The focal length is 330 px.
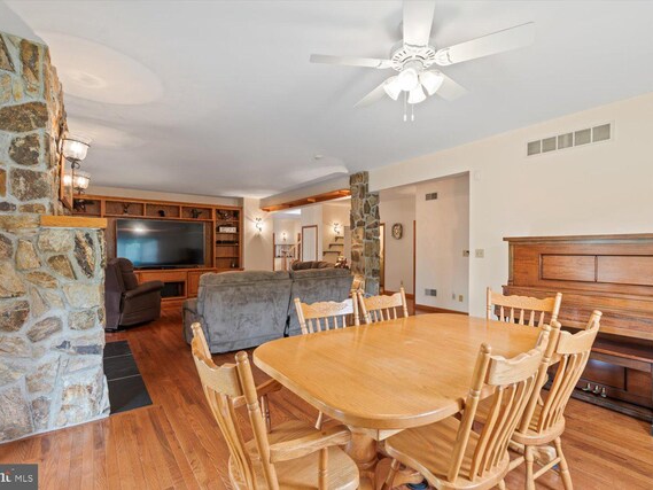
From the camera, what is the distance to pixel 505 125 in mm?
3549

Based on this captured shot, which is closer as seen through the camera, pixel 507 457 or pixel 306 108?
pixel 507 457

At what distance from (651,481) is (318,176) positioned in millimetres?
5285

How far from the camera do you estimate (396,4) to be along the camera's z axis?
69.3 inches

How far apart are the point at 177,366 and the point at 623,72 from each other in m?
4.61

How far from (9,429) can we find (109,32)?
2521mm

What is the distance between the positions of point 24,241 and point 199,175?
3.97 m

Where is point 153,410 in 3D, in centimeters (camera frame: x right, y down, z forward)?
(-131, 125, 253)

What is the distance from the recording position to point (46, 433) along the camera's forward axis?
2.19 m

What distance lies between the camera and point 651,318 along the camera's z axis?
7.46ft

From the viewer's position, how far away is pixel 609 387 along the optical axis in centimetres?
262

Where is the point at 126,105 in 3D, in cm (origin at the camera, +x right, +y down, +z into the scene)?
(-182, -127, 304)

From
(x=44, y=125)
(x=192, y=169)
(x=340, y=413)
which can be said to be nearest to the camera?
(x=340, y=413)

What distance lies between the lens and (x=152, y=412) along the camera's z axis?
2.49m

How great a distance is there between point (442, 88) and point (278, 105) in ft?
4.81

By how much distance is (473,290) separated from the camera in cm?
405

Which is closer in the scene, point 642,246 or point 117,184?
point 642,246

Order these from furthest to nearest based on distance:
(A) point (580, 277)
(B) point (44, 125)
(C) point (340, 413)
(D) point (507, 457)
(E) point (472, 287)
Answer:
(E) point (472, 287), (A) point (580, 277), (B) point (44, 125), (D) point (507, 457), (C) point (340, 413)

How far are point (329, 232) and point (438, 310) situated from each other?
4.18 metres

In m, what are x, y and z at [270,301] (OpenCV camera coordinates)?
(-0.67, 0.67, 3.99)

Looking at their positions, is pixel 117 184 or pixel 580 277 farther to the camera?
pixel 117 184

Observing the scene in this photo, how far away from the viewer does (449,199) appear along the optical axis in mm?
5977

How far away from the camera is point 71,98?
115 inches
